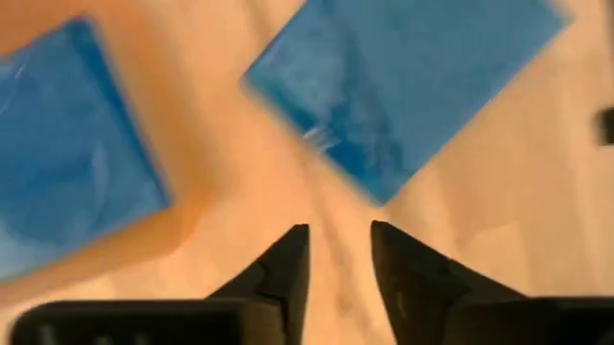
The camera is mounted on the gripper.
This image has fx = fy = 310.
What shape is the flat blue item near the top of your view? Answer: It looks rectangular, with straight edges and a corner pointing down.
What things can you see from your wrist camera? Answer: Two flat blue items, an orange-brown tray-like holder, a pale wooden-looking surface, a dark object at the right edge and black gripper fingers.
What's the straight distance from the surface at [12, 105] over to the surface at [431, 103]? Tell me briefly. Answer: Straight line: 28.2 cm.
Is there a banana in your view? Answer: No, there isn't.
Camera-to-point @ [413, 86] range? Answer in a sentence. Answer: It's 20.4 cm away.
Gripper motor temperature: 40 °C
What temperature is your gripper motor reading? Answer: My gripper motor is reading 40 °C.
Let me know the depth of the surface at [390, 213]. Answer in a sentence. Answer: I'd estimate 23.3 cm.
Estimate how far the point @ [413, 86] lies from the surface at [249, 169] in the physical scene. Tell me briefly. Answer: Close to 12.8 cm.
